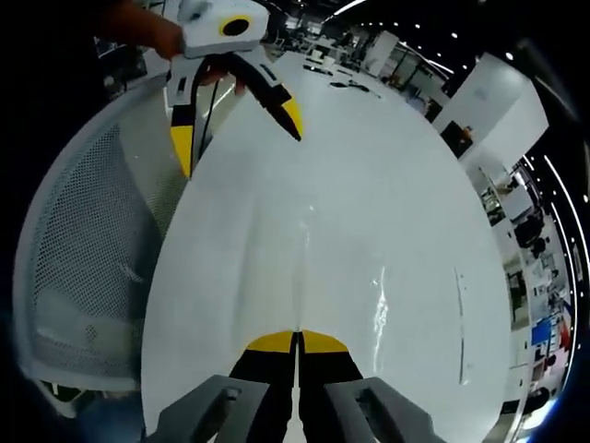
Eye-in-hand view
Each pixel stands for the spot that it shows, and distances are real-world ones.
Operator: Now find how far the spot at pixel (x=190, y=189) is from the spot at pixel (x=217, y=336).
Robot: 20.1cm
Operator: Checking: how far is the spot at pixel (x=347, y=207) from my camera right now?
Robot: 31.6cm
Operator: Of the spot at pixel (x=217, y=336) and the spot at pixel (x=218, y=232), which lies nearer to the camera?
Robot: the spot at pixel (x=217, y=336)
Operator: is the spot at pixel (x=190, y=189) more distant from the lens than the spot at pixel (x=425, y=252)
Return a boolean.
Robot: false
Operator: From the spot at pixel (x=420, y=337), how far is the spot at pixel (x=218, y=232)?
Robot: 35.6cm
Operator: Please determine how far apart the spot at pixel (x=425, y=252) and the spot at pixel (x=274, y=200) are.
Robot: 31.3cm
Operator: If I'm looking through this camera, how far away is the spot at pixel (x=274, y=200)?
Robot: 27.9cm
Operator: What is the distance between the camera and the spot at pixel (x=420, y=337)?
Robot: 24.7cm
